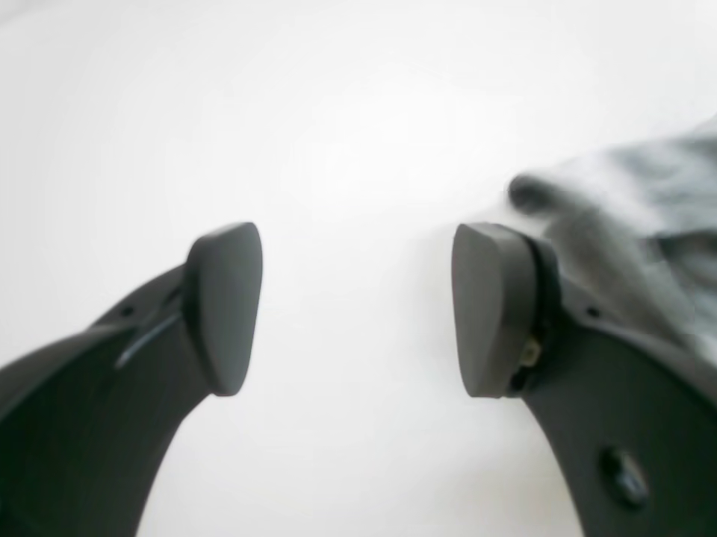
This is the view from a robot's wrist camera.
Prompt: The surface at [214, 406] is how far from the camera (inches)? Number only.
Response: 9.3

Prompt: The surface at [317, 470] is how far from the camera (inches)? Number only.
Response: 8.6

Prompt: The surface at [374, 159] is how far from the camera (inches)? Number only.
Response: 11.5

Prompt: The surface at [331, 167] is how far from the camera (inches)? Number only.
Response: 11.5

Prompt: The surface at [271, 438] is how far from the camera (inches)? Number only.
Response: 9.0

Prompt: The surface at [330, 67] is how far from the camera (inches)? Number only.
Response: 12.9

